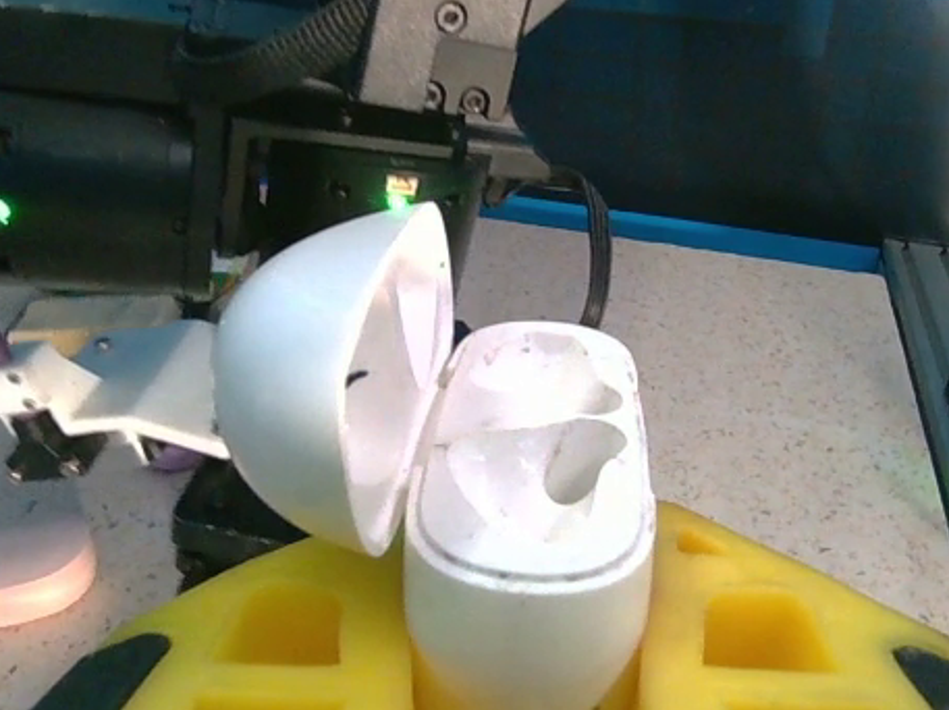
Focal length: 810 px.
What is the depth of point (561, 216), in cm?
73.6
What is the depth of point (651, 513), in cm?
6.4
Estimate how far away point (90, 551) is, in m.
0.331
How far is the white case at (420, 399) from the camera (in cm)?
6.4
